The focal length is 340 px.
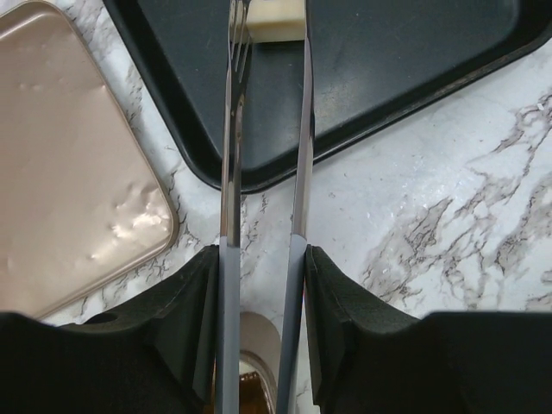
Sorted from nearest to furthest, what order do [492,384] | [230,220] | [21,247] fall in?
1. [492,384]
2. [230,220]
3. [21,247]

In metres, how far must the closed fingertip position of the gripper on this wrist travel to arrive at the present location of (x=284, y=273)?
0.082

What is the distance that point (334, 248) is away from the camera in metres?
0.225

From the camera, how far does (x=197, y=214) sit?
0.751 feet

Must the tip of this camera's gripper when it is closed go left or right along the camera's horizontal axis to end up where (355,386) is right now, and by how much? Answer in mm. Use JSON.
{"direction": "right", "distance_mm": 20}

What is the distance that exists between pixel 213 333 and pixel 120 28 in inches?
7.37

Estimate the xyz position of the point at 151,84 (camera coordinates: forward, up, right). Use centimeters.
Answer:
(20.0, 7.6, -7.6)

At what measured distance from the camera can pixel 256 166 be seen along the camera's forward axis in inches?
8.69

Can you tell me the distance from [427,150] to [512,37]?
8.3cm

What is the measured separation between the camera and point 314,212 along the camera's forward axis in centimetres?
22.4

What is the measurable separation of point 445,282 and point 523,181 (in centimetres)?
8.1

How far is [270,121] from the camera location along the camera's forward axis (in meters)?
0.220

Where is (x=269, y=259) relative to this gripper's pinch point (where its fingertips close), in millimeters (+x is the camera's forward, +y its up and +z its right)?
(79, -13, 0)

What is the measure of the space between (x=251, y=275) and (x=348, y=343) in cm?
17.9

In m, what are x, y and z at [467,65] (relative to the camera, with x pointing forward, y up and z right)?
(0.204, 0.089, 0.116)

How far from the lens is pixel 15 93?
0.229 metres

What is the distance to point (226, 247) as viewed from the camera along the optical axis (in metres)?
0.131

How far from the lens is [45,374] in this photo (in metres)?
0.039

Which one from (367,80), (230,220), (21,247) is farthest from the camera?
(21,247)

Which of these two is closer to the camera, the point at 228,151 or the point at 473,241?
the point at 228,151

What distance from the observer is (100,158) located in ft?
0.743

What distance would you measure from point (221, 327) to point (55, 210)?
0.578ft

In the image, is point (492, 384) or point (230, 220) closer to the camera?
point (492, 384)

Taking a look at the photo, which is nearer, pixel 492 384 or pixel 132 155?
pixel 492 384

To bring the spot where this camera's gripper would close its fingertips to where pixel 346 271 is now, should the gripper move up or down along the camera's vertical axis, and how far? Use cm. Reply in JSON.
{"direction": "down", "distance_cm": 2.1}

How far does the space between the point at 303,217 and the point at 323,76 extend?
0.123 m

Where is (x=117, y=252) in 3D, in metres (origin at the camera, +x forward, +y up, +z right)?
(0.230, -0.028, -0.110)
